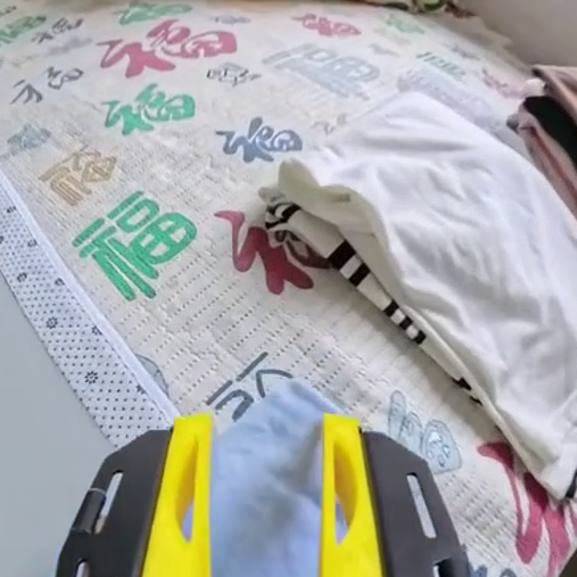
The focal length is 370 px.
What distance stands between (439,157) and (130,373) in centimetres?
34.8

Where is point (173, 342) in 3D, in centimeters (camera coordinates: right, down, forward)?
(-8.8, 3.9, 27.6)

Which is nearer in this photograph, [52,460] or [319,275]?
[52,460]

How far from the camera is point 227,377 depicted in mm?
265

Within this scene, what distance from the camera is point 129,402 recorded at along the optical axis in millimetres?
241

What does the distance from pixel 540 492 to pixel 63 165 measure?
58.3 centimetres

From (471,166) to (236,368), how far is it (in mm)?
315

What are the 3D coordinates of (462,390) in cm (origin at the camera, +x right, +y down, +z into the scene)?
(15.3, 8.0, 29.8)

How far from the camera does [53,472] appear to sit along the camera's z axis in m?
0.20

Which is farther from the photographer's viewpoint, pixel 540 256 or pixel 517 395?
pixel 540 256

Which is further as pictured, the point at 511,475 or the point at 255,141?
the point at 255,141

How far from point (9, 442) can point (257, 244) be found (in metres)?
0.26

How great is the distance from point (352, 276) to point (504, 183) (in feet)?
0.72

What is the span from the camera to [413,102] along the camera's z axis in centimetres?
40.3

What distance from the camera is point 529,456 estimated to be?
0.26m

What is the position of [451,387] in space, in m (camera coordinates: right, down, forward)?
(0.142, 0.078, 0.298)

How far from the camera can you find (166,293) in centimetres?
29.8

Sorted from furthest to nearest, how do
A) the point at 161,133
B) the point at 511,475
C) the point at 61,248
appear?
the point at 161,133 > the point at 61,248 > the point at 511,475

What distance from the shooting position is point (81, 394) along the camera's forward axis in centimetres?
23.9

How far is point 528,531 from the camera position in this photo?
0.23m

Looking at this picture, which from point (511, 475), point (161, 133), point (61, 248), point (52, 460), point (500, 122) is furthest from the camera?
point (500, 122)

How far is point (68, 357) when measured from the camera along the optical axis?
25.4 cm

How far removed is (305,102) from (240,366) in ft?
1.20
